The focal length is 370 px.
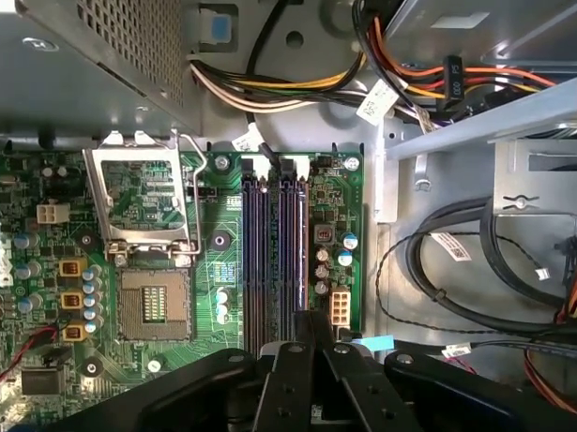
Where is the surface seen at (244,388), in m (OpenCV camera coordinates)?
(-0.013, 0.050, 0.105)

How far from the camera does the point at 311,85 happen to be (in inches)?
8.12

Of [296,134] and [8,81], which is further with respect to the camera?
[296,134]

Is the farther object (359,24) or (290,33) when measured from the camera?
(290,33)

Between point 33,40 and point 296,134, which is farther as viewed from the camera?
point 296,134

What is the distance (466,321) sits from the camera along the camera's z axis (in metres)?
0.22

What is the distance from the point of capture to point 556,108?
0.277ft

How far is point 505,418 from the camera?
82 mm

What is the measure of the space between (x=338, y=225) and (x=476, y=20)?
0.371ft

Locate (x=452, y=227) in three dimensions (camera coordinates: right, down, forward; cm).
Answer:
(10.1, 0.7, 22.7)

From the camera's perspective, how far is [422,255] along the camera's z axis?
22.8 cm

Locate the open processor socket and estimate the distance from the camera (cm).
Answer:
(152, 303), 20.8 cm

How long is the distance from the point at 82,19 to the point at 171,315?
16.2cm

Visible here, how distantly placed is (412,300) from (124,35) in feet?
0.66

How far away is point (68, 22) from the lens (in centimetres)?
7.6

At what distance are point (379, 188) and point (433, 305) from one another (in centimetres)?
8.1

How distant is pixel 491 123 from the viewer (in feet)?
0.35

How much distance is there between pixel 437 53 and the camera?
18.0cm
